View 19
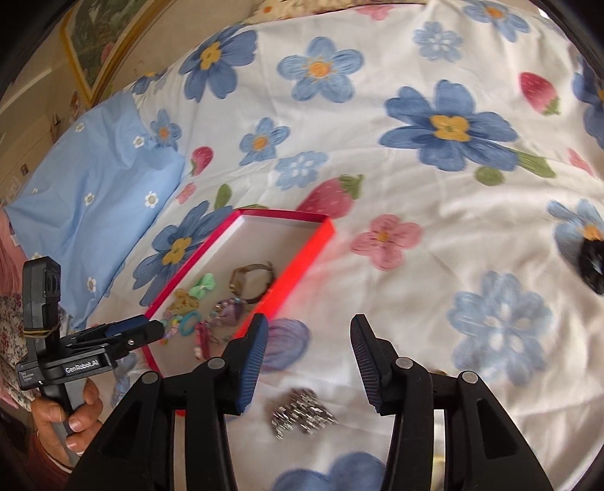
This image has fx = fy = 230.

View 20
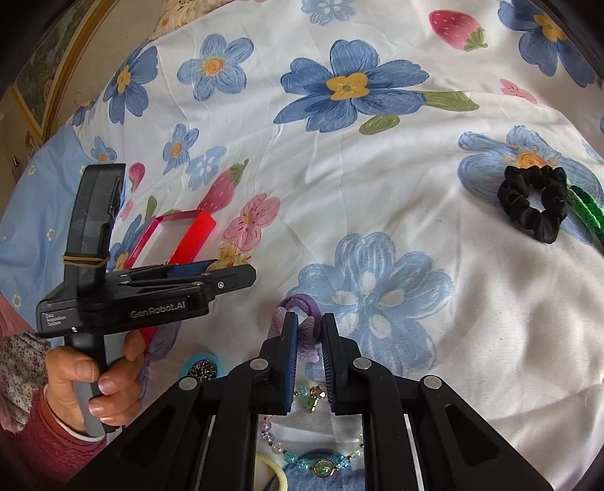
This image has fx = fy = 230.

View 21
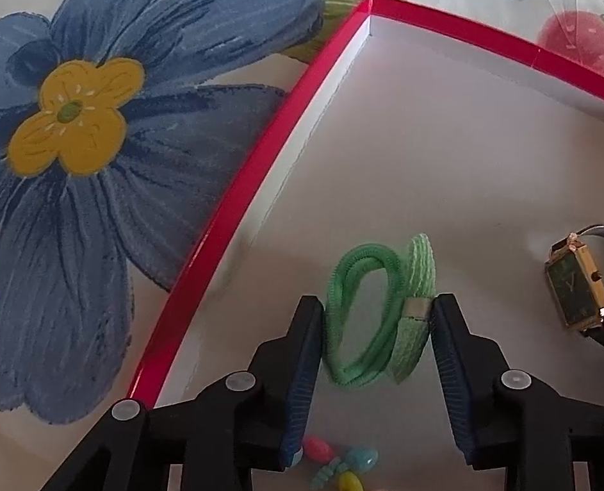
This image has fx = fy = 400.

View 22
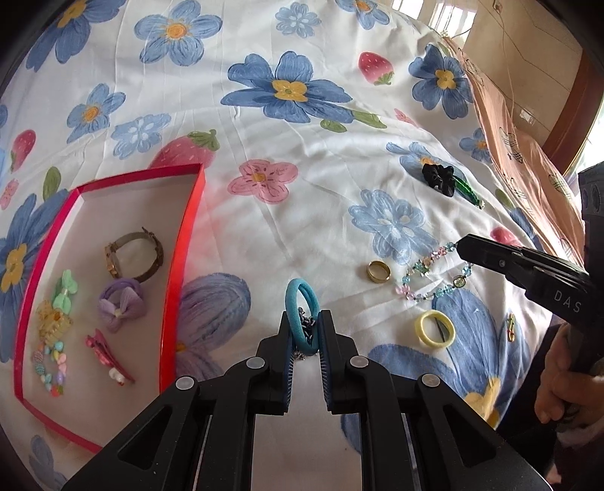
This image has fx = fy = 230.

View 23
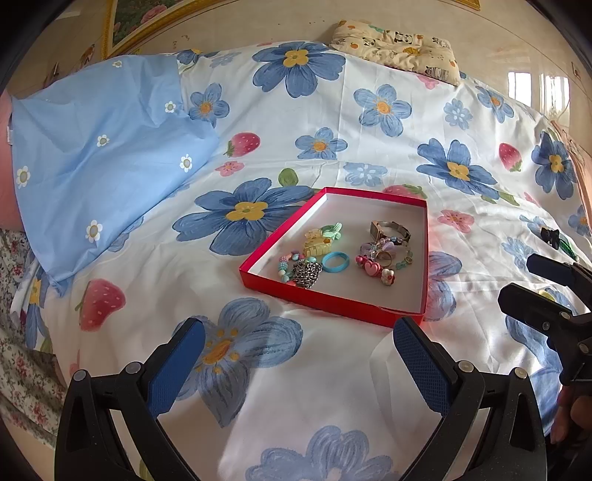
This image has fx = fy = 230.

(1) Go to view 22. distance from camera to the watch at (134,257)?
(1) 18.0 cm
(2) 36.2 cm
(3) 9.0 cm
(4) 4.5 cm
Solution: (1) 18.0 cm
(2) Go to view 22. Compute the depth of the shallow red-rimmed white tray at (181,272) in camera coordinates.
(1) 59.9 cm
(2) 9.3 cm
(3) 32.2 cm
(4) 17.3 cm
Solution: (4) 17.3 cm
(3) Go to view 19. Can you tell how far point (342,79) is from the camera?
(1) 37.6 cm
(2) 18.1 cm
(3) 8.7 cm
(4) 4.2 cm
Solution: (1) 37.6 cm
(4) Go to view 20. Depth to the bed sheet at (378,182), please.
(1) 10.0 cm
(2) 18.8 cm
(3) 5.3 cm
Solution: (2) 18.8 cm
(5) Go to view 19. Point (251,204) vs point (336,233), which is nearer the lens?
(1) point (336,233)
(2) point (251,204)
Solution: (1) point (336,233)
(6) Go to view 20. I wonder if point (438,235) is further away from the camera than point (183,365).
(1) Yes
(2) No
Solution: (2) No
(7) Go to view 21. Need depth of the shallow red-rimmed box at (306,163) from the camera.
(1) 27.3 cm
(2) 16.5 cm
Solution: (2) 16.5 cm
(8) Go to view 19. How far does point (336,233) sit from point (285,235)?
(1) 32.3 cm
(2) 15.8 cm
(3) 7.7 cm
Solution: (3) 7.7 cm
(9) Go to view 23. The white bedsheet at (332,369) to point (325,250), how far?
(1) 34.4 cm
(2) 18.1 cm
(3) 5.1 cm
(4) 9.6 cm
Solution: (2) 18.1 cm
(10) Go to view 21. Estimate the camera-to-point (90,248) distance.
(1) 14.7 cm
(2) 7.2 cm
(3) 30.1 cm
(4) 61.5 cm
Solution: (1) 14.7 cm
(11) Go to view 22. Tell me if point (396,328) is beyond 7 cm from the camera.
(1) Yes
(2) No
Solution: (1) Yes
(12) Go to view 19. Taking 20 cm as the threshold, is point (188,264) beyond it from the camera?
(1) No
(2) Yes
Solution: (2) Yes
